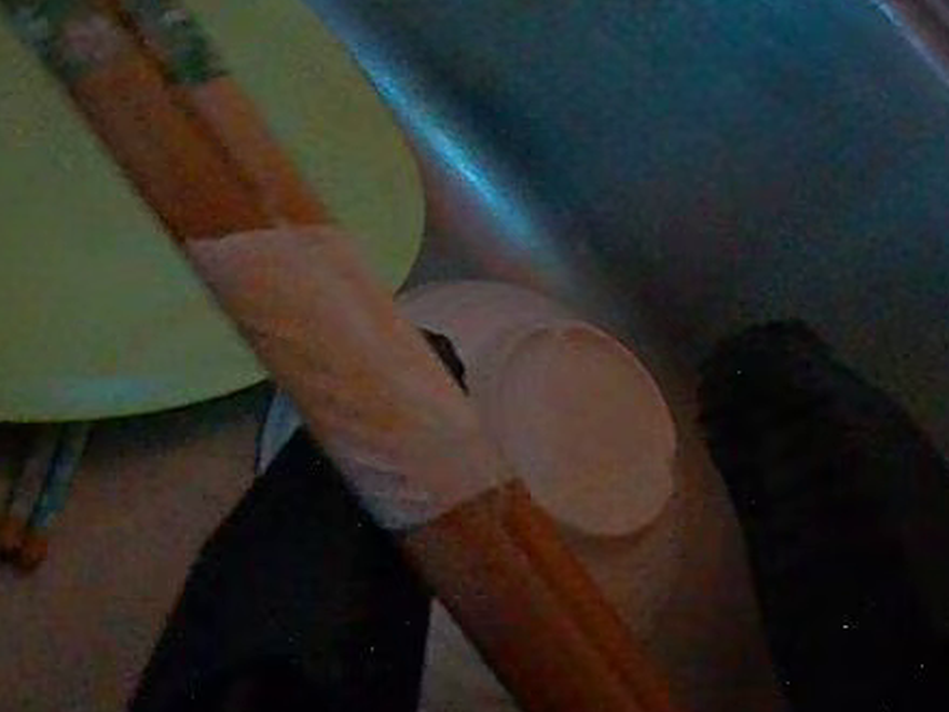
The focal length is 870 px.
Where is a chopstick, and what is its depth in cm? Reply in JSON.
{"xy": [177, 124], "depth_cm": 6.4}
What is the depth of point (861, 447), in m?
0.075
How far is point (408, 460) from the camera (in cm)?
6.4
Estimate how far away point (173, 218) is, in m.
0.065
